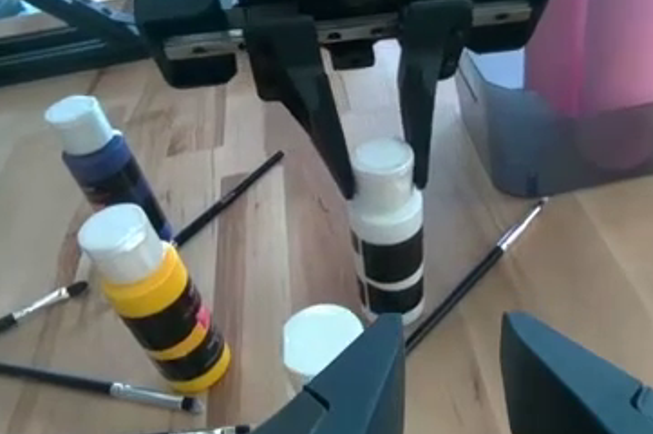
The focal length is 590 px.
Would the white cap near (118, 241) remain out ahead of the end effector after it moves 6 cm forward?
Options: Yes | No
Yes
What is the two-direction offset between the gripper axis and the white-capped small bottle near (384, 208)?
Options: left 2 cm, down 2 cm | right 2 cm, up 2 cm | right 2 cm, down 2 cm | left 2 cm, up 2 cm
left 2 cm, down 2 cm
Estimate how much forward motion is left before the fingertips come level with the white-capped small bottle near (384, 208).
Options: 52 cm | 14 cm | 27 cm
14 cm
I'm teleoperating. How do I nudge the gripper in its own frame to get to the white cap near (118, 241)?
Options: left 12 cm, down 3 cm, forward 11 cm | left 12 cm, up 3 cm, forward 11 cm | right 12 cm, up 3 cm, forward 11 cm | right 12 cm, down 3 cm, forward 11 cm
left 12 cm, down 3 cm, forward 11 cm
